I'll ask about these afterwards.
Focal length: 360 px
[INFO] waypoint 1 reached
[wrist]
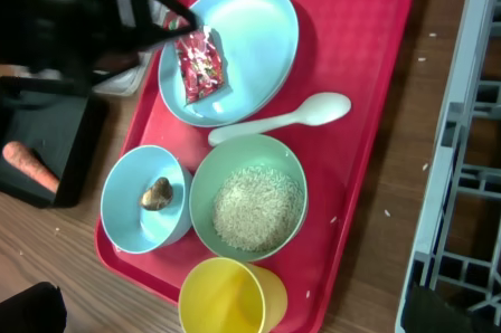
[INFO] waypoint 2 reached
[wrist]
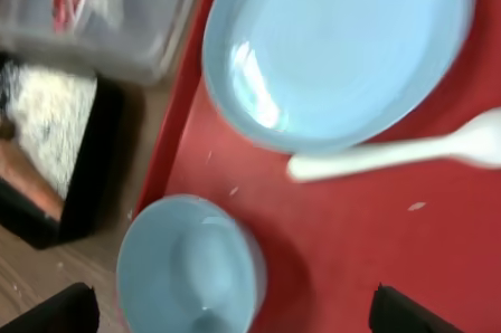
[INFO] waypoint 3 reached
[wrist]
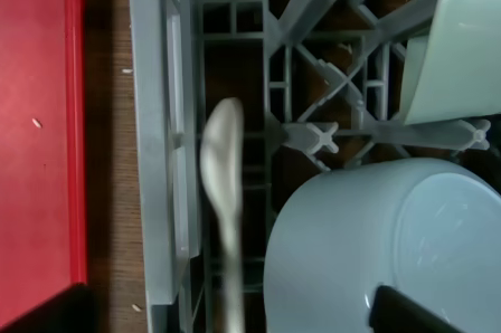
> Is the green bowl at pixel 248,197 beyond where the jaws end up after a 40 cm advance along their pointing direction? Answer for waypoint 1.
No.
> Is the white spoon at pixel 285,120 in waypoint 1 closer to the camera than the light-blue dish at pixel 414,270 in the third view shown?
No.
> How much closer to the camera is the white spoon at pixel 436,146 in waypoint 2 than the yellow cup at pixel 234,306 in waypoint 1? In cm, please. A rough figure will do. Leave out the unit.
12
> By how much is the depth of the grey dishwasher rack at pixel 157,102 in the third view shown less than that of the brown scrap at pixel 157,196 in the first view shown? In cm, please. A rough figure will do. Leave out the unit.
28
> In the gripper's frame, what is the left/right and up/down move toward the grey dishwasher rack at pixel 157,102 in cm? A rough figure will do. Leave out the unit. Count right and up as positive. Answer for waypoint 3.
(-2, +4)
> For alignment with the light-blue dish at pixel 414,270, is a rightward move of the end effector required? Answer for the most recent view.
Yes.
